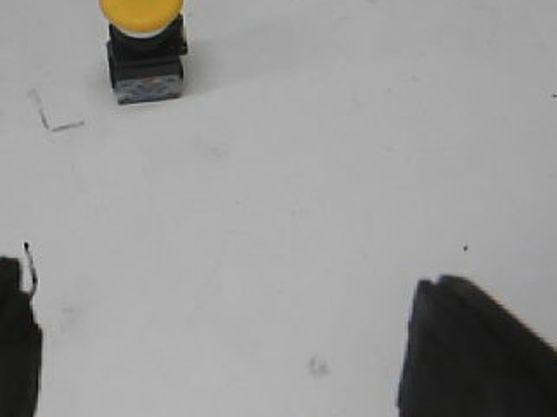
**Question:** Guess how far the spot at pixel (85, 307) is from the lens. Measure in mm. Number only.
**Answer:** 389

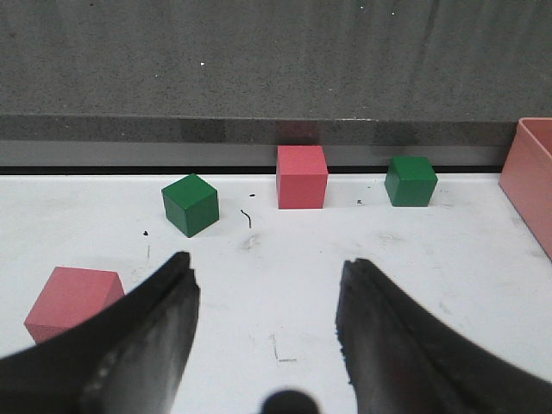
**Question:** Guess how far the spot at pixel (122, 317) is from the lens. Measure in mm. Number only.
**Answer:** 79

